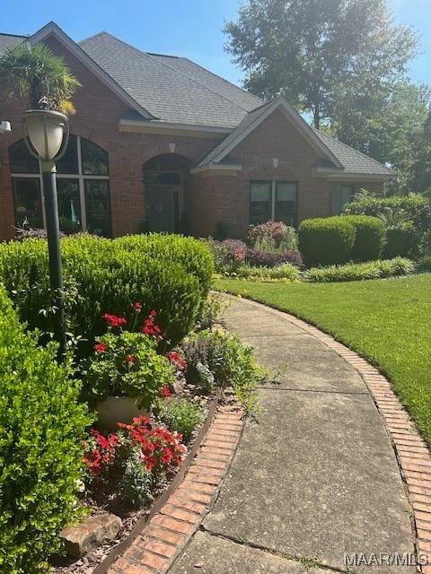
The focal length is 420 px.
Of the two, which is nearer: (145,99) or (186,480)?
(186,480)

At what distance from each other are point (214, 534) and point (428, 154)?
118 ft

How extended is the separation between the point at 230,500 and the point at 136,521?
0.60 m

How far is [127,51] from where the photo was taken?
62.5ft

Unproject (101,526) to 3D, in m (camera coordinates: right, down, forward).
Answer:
(-0.64, 1.34, 2.34)

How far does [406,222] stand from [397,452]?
45.9ft

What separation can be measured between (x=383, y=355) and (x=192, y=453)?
10.3 feet

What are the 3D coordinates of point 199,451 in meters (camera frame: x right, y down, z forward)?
(-0.12, 1.29, 3.26)

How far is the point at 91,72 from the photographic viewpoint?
14555mm

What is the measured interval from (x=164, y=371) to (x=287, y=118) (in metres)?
15.6

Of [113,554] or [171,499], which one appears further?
[171,499]

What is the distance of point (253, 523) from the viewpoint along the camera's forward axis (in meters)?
2.48

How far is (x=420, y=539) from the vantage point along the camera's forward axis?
7.78ft

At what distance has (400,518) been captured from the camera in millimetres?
2525

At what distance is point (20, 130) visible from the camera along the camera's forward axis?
13.8 m

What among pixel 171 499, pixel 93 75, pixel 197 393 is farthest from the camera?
pixel 93 75

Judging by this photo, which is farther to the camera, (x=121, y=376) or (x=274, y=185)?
(x=274, y=185)

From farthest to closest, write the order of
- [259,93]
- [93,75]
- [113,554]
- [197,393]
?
[259,93] → [93,75] → [197,393] → [113,554]

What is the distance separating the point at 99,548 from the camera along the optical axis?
227cm

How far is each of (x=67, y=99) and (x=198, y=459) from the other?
13870mm

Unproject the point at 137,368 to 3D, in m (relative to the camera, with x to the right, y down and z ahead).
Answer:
(-0.62, 0.65, 3.36)

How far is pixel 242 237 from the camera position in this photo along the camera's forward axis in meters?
16.6

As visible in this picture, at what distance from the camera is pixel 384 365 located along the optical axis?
195 inches
